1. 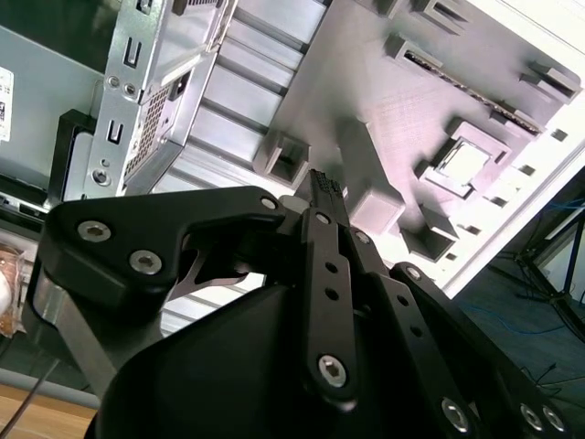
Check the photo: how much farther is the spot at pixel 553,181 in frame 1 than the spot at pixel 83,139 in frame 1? 18.9 cm
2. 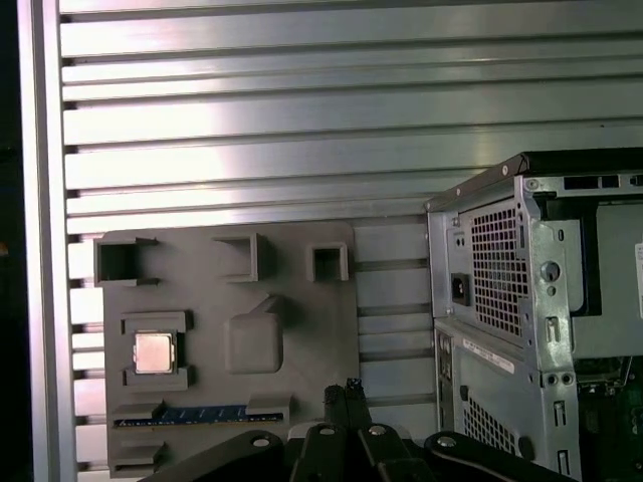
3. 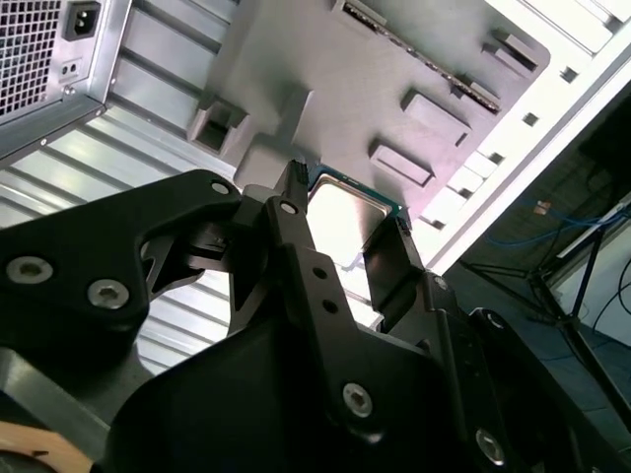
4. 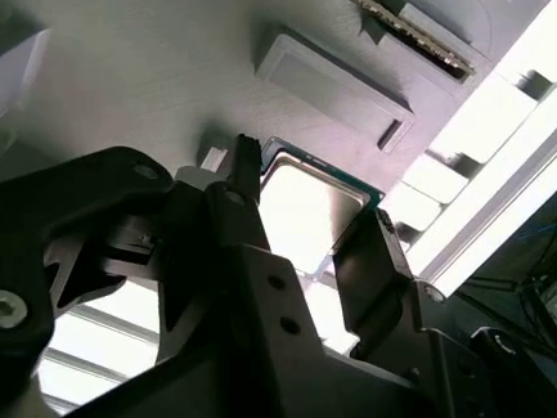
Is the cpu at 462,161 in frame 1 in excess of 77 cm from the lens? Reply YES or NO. NO
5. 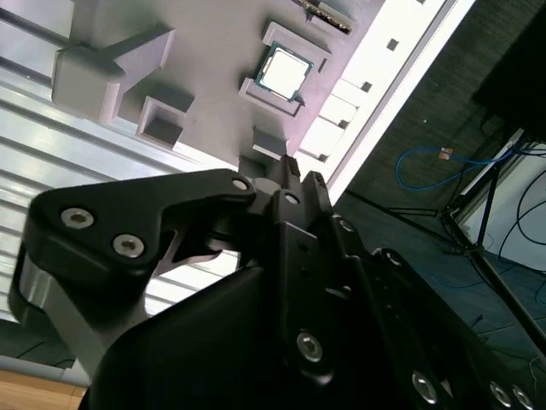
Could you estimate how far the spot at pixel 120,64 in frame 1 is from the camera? 14.9 cm
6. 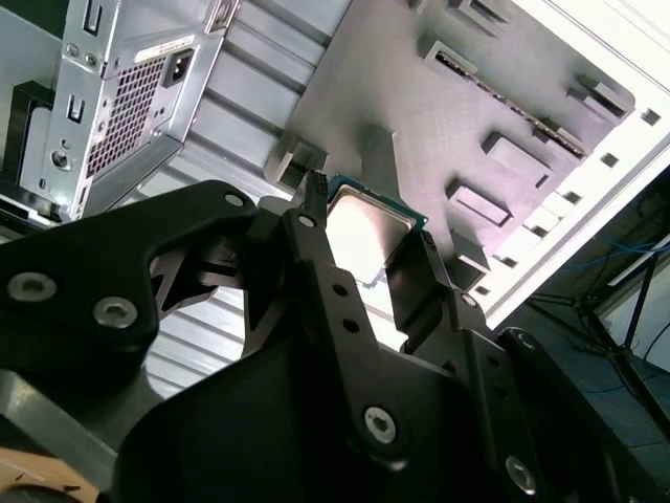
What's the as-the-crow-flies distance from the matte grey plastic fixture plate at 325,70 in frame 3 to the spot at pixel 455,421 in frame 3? 28.1 cm
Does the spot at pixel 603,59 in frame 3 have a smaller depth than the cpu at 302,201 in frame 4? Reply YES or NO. NO
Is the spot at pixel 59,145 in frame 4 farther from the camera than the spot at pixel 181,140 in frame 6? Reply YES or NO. NO
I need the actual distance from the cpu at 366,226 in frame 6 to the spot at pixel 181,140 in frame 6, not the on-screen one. 25.3 cm
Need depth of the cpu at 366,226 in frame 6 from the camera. 14.5 cm
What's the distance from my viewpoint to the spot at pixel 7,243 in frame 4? 7.5 cm
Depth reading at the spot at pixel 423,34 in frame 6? 29.0 cm
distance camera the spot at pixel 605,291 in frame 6 129.2 cm
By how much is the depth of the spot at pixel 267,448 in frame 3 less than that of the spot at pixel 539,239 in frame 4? 123.2 cm
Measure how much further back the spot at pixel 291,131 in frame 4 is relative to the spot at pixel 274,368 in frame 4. 12.9 cm
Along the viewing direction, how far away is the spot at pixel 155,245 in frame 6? 8.2 cm
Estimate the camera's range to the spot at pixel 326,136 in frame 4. 20.0 cm
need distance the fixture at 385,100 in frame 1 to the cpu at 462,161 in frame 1 9.2 cm
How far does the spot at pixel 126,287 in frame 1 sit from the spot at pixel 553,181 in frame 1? 41.7 cm
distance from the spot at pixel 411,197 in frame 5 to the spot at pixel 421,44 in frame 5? 120.2 cm
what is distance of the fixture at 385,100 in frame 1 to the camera 31.6 cm
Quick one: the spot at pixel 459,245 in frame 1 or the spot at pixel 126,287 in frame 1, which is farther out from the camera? the spot at pixel 459,245 in frame 1
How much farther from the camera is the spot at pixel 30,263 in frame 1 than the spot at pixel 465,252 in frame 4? 20.7 cm
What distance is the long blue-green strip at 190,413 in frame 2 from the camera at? 32.9 cm
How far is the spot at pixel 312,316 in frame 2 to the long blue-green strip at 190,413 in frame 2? 12.9 cm
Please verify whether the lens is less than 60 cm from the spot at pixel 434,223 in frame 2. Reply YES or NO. YES
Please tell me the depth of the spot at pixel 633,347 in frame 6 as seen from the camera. 137.2 cm
